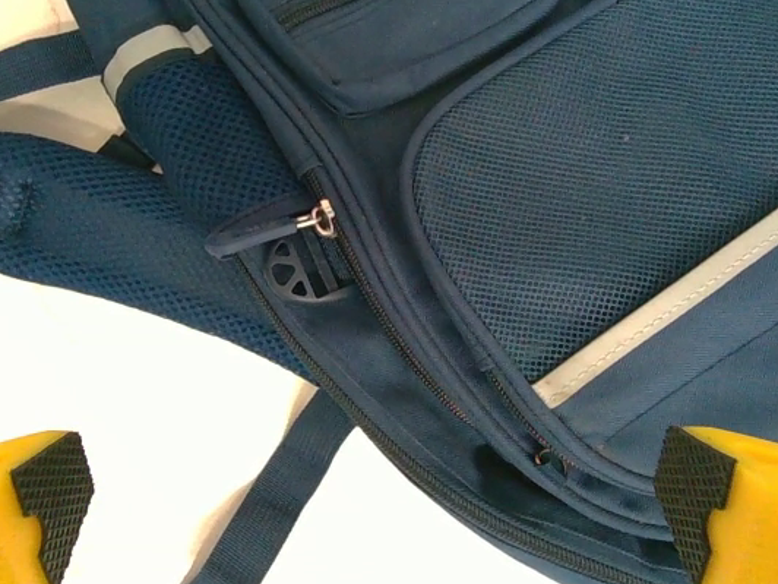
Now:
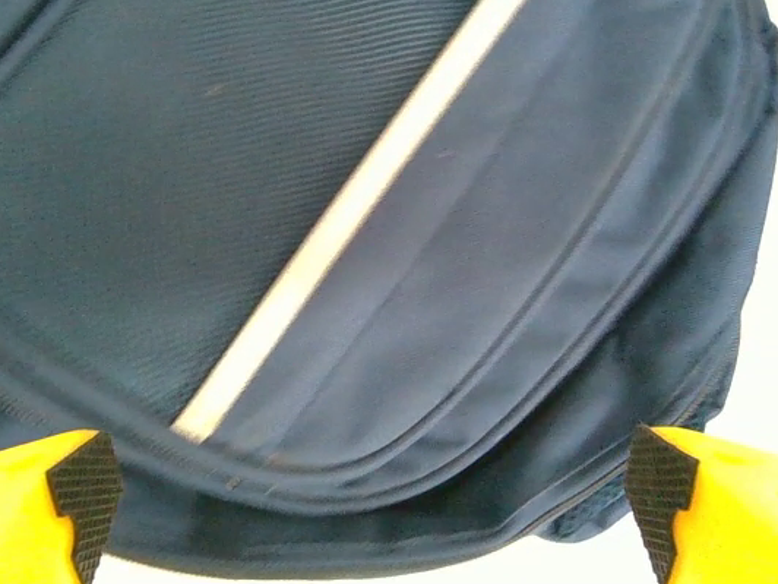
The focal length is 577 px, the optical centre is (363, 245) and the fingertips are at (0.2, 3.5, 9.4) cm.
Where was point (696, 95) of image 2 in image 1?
out of view
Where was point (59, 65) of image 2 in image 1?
[524, 84]
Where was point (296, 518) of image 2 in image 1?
[574, 513]
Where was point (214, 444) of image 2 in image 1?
[560, 414]
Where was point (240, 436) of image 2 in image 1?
[580, 417]
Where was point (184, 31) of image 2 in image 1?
[620, 88]
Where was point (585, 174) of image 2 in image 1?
out of view
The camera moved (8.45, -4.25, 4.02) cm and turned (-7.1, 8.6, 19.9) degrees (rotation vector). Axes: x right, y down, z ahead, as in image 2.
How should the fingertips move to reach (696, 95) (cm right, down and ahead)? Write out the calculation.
Same point in image 1: out of view, so can't triangulate
Depth: about 17.8 cm
Right of the camera = (x - centre x) * depth / focal length = (696 - 363) * 17.8 / 577 = 10.3 cm
Down from the camera = (y - centre y) * depth / focal length = (95 - 245) * 17.8 / 577 = -4.6 cm
From the fingertips = (right, down, depth) - fingertips = (10.3, -4.6, 17.8) - (0.2, 3.5, 9.4) = (10.1, -8.1, 8.4) cm
Is that point where the fingertips would close? no
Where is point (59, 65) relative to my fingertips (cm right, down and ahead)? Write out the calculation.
Same point in image 1: (524, 84)
Lens distortion: small
Without the rotation = (524, 84) rotated by (7.1, -8.6, -19.9) degrees = (363, -23)
Parallax in x = 363 - 59 = 304 px
Pixels from centre = 363 - 363 = 0 px
Depth = (focal length * move right - pixels from centre * move ahead) / parallax = (577 * 8.45 - 0 * 4.02) / 304 = (4875.65 - 0) / 304 = 4875.65 / 304 = 16.0 cm
Right of the camera = (x - centre x) * depth / focal length = (59 - 363) * 16.0 / 577 = -8.4 cm
Down from the camera = (y - centre y) * depth / focal length = (65 - 245) * 16.0 / 577 = -5.0 cm
From the fingertips = (right, down, depth) - fingertips = (-8.4, -5.0, 16.0) - (0.2, 3.5, 9.4) = (-8.6, -8.5, 6.6) cm
Is that point where the fingertips would close? no
